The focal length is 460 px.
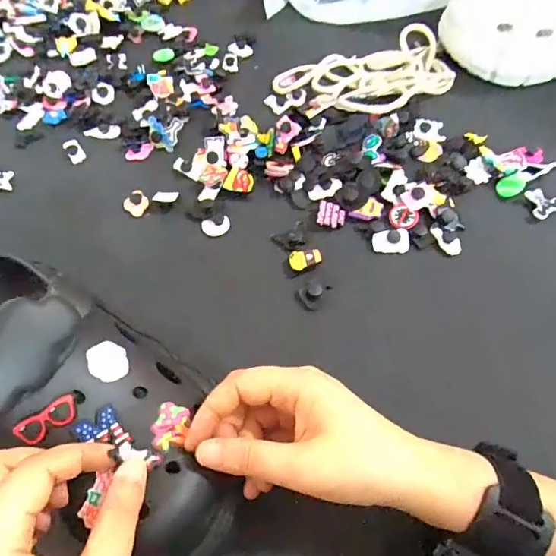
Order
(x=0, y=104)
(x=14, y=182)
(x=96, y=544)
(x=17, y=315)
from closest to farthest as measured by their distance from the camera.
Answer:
(x=96, y=544), (x=17, y=315), (x=14, y=182), (x=0, y=104)

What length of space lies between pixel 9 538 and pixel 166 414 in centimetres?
9.1

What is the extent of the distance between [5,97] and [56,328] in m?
0.371

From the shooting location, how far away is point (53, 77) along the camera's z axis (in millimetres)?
500

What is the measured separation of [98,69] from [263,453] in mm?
472

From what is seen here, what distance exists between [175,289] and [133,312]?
39 millimetres

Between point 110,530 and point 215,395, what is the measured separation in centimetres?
8.0

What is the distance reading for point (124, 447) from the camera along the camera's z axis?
0.775ft

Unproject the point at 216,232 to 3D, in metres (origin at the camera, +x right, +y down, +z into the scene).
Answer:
(-0.055, -0.041, 0.411)

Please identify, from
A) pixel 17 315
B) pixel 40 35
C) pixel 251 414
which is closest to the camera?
pixel 17 315

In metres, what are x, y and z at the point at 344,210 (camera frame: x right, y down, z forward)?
(0.059, -0.060, 0.409)

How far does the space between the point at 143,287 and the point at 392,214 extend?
225 mm

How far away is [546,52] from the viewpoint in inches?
18.15

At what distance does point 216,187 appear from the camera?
428 mm

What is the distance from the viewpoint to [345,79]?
0.501 meters

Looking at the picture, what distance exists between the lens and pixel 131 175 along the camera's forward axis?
0.444 metres

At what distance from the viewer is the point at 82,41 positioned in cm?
54.4

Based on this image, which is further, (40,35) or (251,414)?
(40,35)

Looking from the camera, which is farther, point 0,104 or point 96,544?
point 0,104

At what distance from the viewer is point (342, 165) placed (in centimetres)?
42.2

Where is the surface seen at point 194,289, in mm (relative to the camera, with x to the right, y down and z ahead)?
(-71, 9, 391)

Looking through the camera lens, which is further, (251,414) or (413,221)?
(413,221)

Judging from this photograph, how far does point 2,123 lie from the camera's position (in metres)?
0.483
